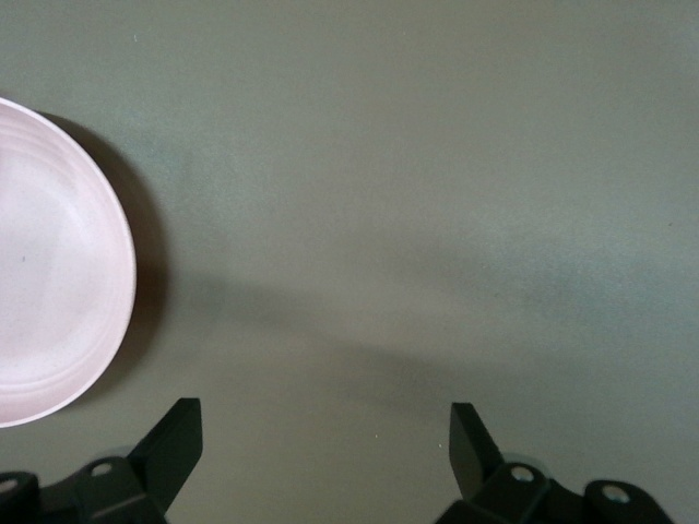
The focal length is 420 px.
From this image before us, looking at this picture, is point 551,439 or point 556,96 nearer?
point 556,96

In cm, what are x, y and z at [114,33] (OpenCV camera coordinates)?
(-14.5, -14.2, 25.5)

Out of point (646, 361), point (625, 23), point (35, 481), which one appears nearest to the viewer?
point (35, 481)

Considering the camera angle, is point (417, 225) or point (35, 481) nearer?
point (35, 481)

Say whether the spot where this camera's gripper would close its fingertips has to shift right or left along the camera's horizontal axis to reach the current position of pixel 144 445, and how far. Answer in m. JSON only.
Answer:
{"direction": "left", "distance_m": 0.048}

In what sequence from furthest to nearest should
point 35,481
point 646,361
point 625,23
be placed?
point 646,361 > point 625,23 > point 35,481

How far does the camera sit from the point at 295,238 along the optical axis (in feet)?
0.882

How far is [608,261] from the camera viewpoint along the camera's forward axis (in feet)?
0.886

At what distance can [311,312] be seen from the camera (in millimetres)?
274

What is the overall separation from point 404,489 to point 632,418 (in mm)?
161

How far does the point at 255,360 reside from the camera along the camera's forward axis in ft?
0.912

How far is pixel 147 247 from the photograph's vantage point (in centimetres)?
26.9

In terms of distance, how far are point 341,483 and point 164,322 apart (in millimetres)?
161

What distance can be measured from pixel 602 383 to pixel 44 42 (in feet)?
1.359

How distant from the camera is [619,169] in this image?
10.37 inches

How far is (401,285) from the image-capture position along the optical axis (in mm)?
272

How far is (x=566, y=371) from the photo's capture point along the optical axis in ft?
0.914

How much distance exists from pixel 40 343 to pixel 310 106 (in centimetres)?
22.9

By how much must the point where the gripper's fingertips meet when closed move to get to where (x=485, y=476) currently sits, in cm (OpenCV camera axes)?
(4.5, -0.7, -5.3)

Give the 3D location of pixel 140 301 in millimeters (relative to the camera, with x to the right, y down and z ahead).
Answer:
(-138, 23, 273)

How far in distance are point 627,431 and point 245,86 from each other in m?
0.336

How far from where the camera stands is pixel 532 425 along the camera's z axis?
0.283m

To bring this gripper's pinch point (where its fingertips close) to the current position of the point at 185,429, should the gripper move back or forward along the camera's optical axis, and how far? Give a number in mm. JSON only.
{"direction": "back", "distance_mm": 28}

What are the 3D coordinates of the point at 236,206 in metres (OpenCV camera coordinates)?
(-0.073, -0.038, 0.267)

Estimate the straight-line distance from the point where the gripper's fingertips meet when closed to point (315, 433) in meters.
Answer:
0.131

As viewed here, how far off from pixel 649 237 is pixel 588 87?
10.2 cm
